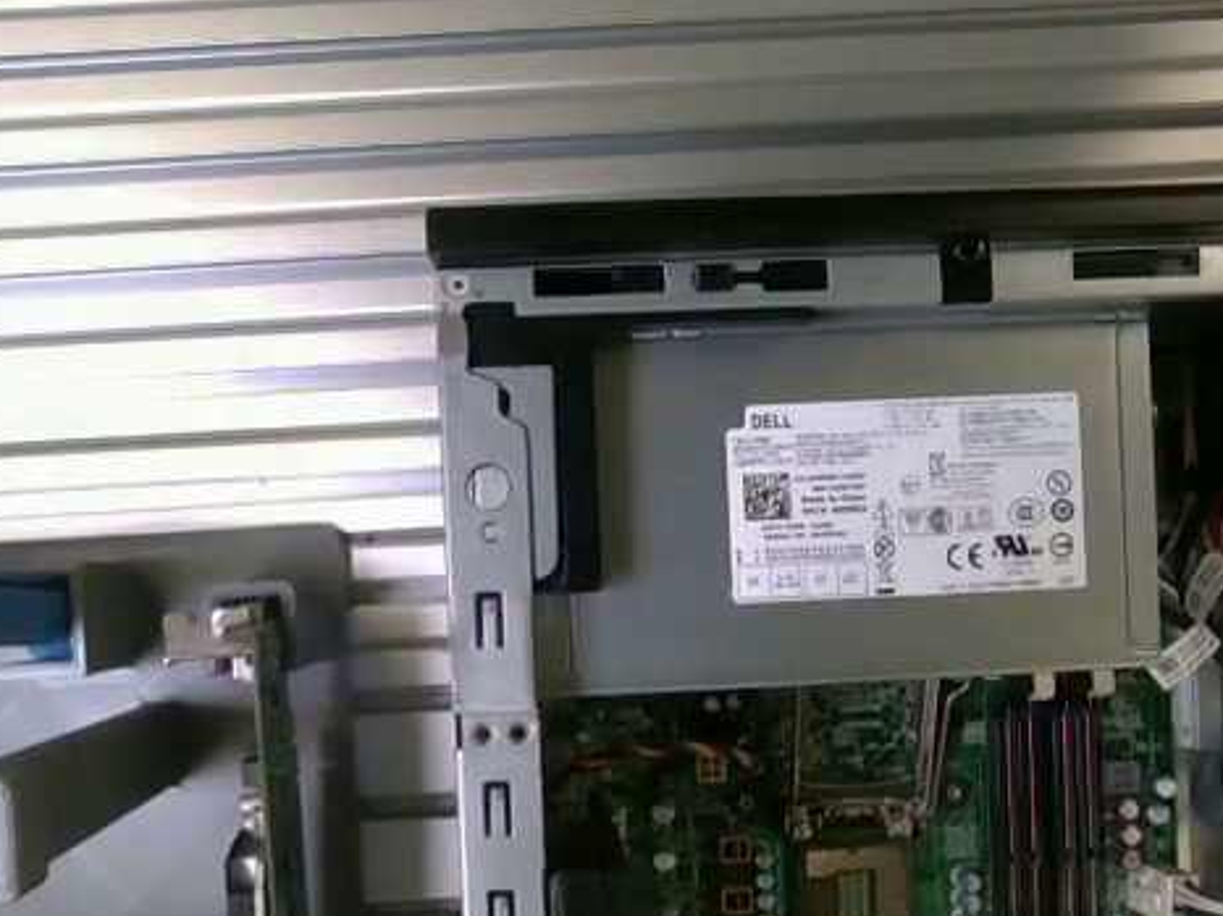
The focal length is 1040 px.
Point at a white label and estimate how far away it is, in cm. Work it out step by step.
Pixel: (870, 497)
Endpoints: (731, 505), (1079, 490)
Size in pixels = √((1079 - 731)² + (505 - 490)²) = 348 px
Real size ≈ 7.6 cm
Depth = focal length · real size / size in pixels = 1040 · 7.6 / 348 = 22.7 cm
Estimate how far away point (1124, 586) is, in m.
0.224
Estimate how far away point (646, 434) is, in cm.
22.2
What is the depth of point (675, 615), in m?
0.222
